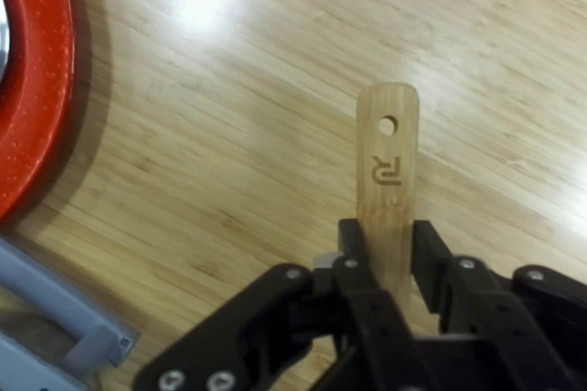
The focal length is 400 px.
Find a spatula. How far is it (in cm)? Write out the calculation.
Pixel: (386, 186)
Edge pixels: (356, 195), (414, 196)
Size in the image = sqrt((414 - 356)^2 + (196 - 195)^2) = 58 px
Real size: about 2.3 cm
Depth = focal length * real size / size in the image = 400 * 2.3 / 58 = 15.9 cm
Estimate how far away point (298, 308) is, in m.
0.11
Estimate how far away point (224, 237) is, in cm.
23.8
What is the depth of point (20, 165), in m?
0.22
